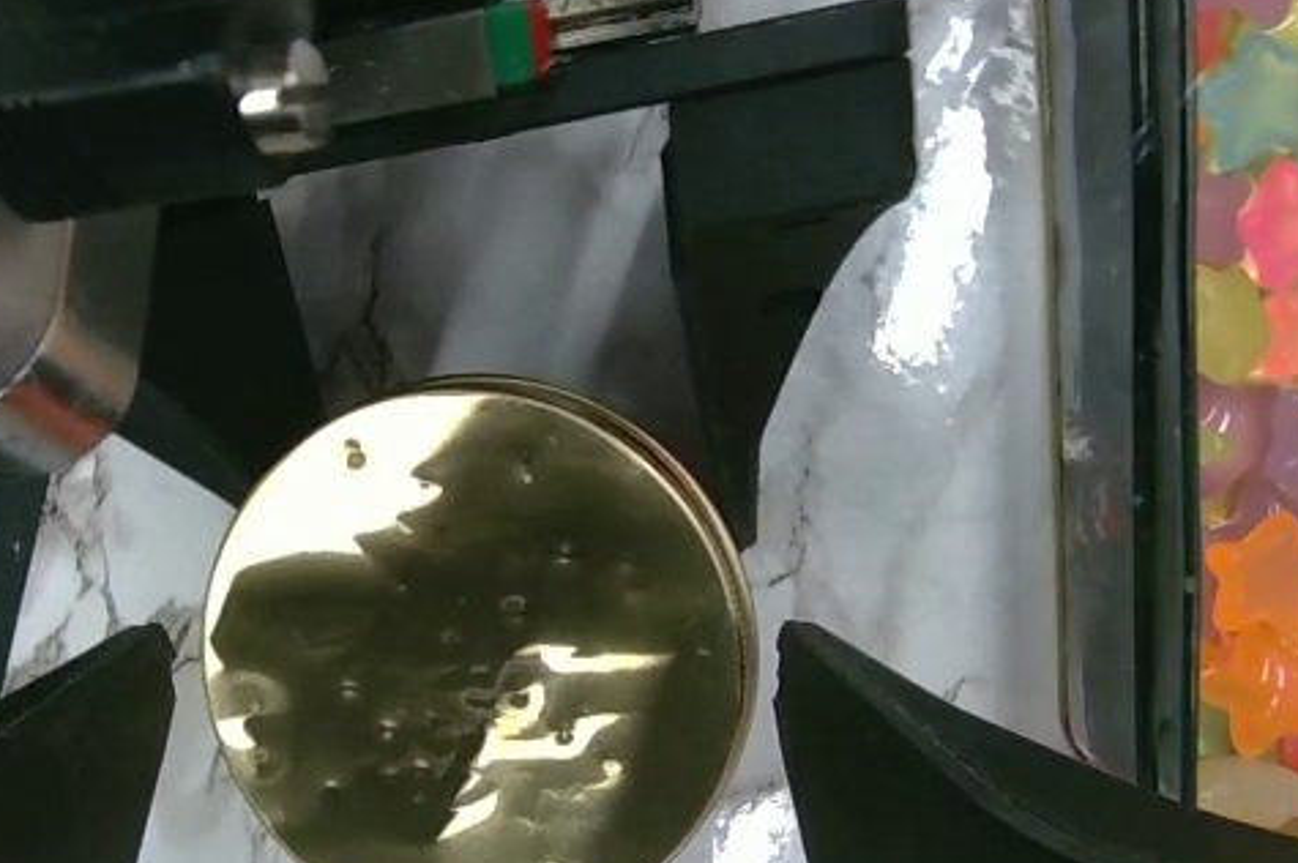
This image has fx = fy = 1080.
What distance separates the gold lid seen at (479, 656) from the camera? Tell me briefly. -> Close to 15.5 cm.
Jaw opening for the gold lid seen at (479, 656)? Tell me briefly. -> Close to 8.2 cm.
